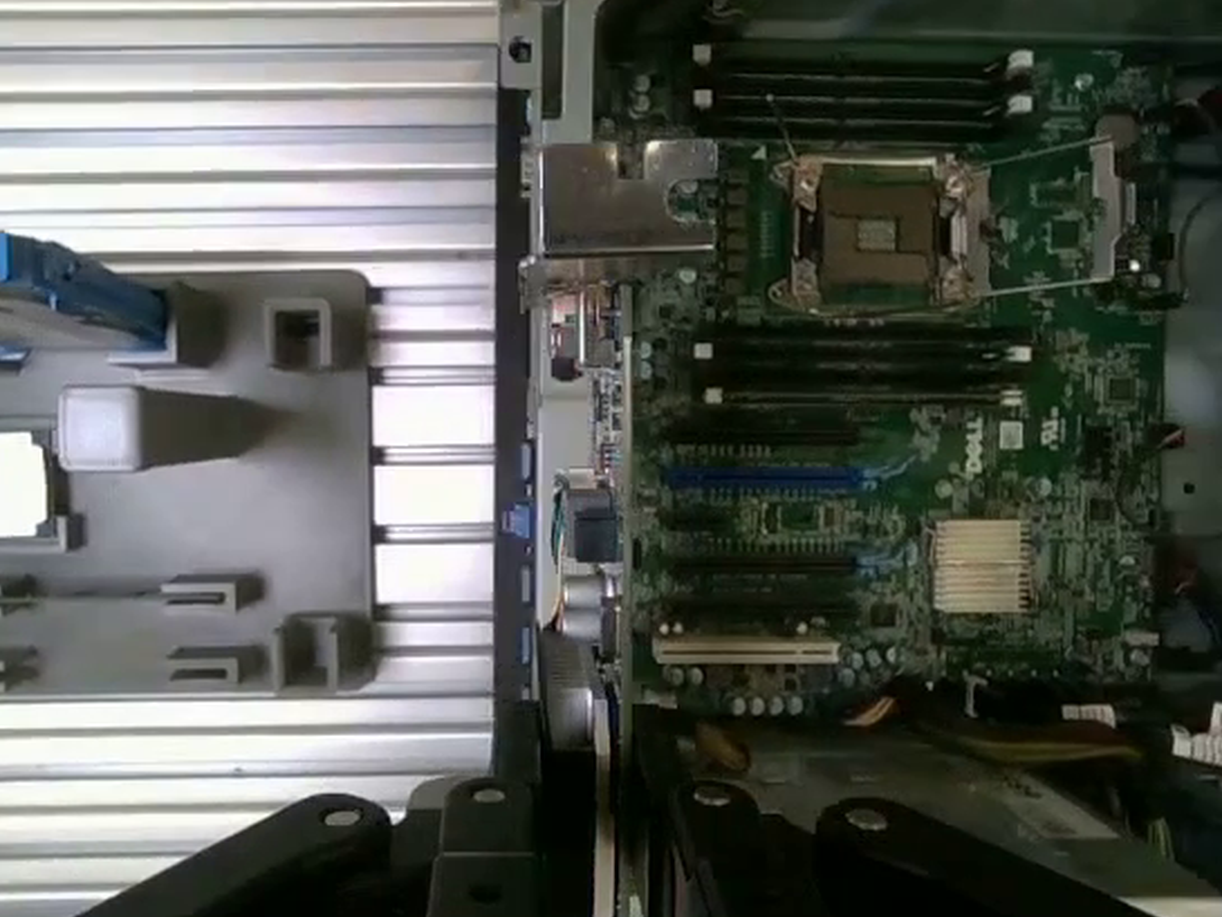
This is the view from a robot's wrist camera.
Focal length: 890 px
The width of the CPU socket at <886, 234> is 8.6 cm.
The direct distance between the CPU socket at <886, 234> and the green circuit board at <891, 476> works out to 11.4 cm.
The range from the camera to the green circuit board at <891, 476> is 41.8 cm.
